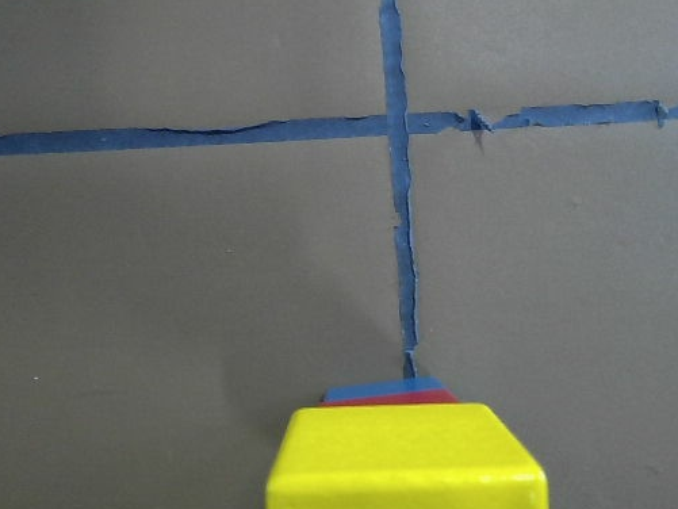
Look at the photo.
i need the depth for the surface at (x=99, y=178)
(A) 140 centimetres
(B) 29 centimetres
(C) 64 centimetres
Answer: B
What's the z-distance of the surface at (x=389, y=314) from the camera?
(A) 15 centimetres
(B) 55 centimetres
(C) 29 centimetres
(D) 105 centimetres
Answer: C
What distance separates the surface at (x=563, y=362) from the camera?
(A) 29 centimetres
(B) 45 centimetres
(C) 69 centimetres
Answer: A
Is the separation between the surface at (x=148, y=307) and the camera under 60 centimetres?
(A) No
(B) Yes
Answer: B
